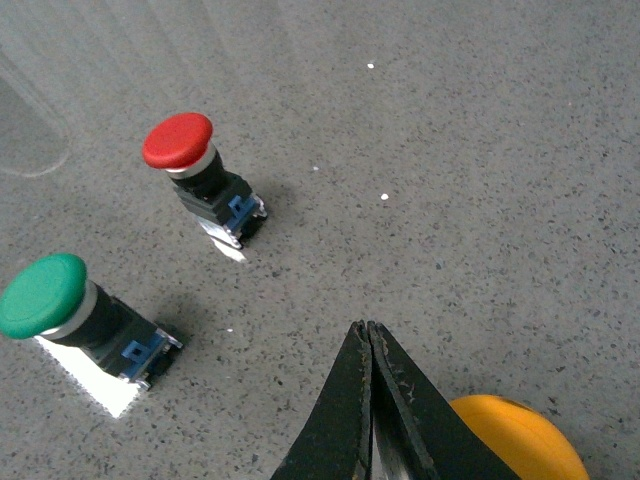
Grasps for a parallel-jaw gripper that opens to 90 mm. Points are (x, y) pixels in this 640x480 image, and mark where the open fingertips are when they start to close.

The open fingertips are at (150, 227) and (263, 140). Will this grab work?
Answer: Yes

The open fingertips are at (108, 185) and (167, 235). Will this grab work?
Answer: No

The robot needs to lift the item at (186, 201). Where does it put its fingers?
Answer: [[156, 207], [248, 147]]

